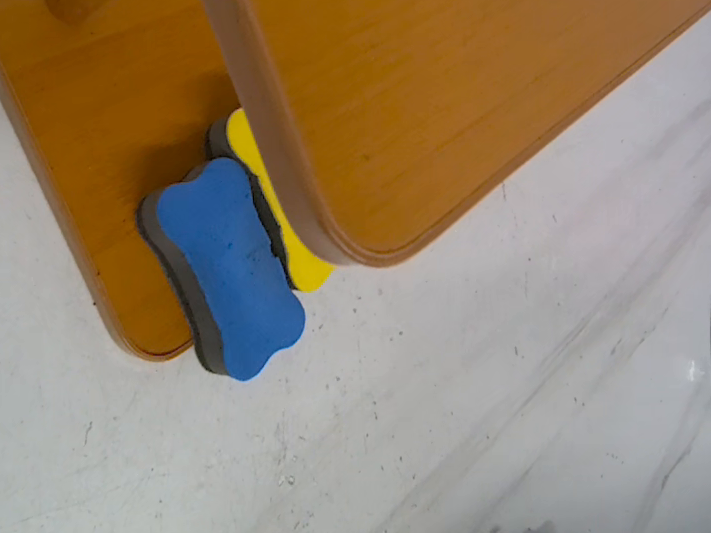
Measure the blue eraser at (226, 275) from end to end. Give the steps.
Real size ≈ 6.8 cm
Edges: (184, 180), (265, 362)
Size in pixels = √((265 - 184)² + (362 - 180)²) = 199 px
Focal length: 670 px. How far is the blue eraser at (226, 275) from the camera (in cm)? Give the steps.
Depth = focal length × real size / size in pixels = 670 × 6.8 / 199 = 22.9 cm
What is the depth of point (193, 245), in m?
0.23
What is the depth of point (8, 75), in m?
0.22
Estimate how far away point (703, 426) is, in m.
0.51
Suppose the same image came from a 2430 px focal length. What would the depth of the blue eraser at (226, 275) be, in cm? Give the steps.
Depth = focal length × real size / size in pixels = 2430 × 6.8 / 199 = 83.0 cm
